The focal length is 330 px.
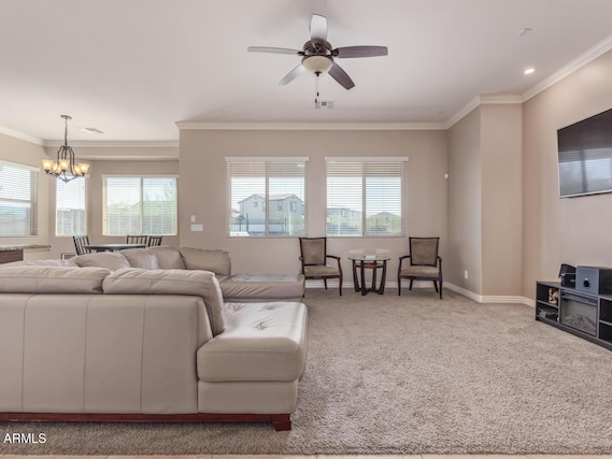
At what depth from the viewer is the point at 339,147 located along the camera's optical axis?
19.3 feet

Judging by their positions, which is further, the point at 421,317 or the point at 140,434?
the point at 421,317

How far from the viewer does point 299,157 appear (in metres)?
5.89

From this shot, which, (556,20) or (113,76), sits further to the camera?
(113,76)

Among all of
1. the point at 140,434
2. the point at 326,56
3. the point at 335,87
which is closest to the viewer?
the point at 140,434

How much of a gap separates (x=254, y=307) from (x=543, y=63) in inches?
163

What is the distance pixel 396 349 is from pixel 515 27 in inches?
124

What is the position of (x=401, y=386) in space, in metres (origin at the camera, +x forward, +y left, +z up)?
(2.23, -0.65, -1.06)

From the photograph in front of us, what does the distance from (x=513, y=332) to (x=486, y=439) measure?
83.5 inches

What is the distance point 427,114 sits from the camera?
5409 mm

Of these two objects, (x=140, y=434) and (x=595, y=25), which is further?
(x=595, y=25)

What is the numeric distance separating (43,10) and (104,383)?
3090 millimetres

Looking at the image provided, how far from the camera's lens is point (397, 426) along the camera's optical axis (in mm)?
1769

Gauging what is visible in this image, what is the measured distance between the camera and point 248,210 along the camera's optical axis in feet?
19.7

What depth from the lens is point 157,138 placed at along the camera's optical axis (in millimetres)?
7035

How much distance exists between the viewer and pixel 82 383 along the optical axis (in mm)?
1730

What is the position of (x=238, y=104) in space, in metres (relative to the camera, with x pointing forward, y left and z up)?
(5.03, 1.02, 1.88)

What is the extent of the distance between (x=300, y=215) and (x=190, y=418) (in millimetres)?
4428

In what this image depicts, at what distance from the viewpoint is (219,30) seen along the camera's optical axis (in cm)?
313

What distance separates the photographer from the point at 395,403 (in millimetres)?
2001

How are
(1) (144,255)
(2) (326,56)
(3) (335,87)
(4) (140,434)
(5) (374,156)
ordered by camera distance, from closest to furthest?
(4) (140,434), (2) (326,56), (1) (144,255), (3) (335,87), (5) (374,156)

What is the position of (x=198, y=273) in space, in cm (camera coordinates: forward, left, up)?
(185, 59, -24)

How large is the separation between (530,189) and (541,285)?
1.38 meters
